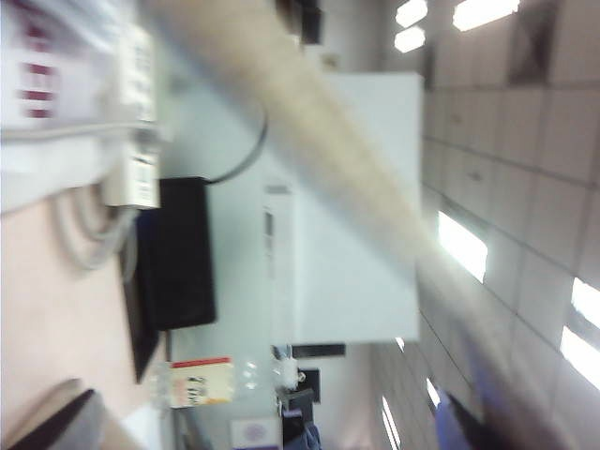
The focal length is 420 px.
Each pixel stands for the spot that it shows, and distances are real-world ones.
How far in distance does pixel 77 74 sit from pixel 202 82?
0.280 m

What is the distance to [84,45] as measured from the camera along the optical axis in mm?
338

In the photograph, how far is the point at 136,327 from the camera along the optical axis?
552mm

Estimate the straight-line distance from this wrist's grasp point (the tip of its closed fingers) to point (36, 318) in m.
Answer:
0.313

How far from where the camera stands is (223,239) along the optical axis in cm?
65.1

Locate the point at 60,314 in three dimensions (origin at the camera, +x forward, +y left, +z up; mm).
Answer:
(369, 214, -76)

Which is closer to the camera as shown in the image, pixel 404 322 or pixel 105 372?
pixel 105 372

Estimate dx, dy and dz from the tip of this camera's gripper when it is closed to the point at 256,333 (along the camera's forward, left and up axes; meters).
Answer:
(0.601, 0.075, -0.137)

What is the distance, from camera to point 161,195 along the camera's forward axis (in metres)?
0.582

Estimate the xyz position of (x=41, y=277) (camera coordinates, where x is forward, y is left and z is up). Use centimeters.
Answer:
(34.2, 21.3, -4.1)

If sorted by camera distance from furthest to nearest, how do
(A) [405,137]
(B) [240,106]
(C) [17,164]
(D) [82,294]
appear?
(A) [405,137] → (B) [240,106] → (D) [82,294] → (C) [17,164]

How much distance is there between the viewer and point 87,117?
0.343 metres

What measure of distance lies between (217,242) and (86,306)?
0.253 m

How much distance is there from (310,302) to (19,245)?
59.4 centimetres

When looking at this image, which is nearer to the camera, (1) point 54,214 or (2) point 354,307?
(1) point 54,214

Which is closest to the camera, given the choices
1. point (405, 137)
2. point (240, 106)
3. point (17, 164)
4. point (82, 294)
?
point (17, 164)

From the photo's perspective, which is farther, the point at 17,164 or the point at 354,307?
the point at 354,307

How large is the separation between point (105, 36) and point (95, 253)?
0.710 ft

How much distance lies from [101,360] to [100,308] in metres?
0.053

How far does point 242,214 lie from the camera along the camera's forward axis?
25.23 inches

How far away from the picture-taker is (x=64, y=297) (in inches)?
14.79

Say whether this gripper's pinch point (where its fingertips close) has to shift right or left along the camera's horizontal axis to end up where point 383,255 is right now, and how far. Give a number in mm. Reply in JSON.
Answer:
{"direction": "right", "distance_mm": 161}

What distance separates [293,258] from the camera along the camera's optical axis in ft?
2.723

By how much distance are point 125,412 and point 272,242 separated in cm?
40.0

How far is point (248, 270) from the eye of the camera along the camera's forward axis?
26.23 inches

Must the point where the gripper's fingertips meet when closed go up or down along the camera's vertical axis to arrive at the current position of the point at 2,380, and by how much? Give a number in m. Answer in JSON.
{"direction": "down", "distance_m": 0.067}

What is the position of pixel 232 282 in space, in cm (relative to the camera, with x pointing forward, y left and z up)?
(67.1, 11.9, -8.9)
